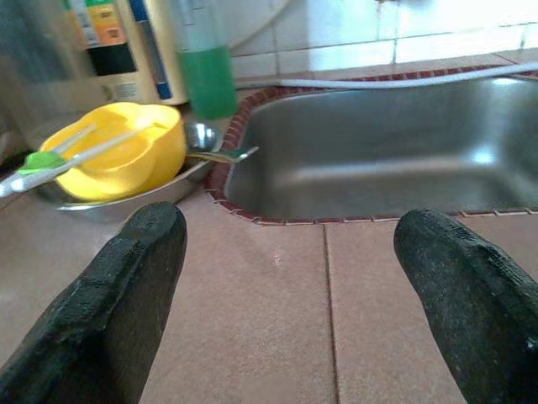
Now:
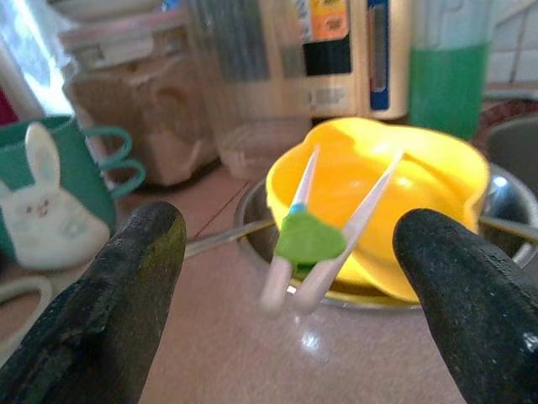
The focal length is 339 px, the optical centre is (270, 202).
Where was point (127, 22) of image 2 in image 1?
out of view
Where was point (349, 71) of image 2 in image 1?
[135, 70]
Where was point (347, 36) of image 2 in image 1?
[126, 43]
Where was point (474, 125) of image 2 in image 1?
[234, 105]
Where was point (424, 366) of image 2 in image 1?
hidden
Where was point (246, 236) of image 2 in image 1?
[35, 189]
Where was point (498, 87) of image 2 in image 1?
[271, 78]
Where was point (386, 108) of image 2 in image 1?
[170, 96]
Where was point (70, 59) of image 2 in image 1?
out of view
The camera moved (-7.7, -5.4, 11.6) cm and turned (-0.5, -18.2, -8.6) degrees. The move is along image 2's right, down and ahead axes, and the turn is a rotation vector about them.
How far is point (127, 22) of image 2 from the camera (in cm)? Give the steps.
Match in image 1: out of view, so can't triangulate
Depth ≈ 25.3 cm
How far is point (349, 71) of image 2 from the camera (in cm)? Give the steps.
Match in image 1: (135, 70)
Lens distortion: small
Without the rotation = (135, 70) rotated by (0.5, 18.2, 8.6) degrees = (268, 65)
Disparity in x = 268 - 349 = -81 px
Pixels from centre = 268 - 270 = -2 px
Depth = (focal length * move right - pixels from centre * move ahead) / disparity = (339 * (-7.7) - (-2) * 11.6) / (-81) = (-2610.3 - (-23.2)) / (-81) = -2587.1 / (-81) = 31.9 cm
